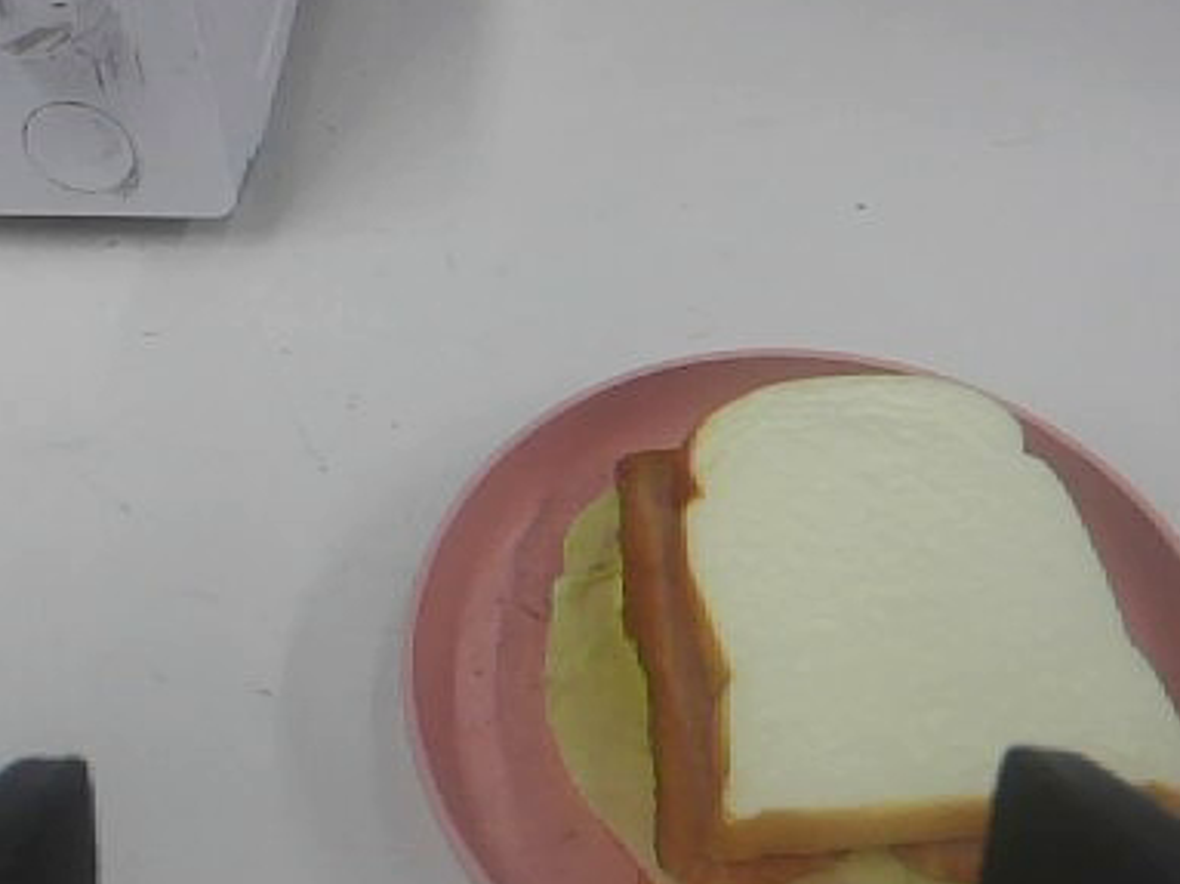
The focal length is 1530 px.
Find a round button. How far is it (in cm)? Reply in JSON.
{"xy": [78, 146], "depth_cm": 50.0}
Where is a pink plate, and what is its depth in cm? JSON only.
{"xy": [534, 848], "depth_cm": 37.5}
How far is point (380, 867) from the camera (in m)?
0.376
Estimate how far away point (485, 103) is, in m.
0.590
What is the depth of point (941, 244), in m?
0.529
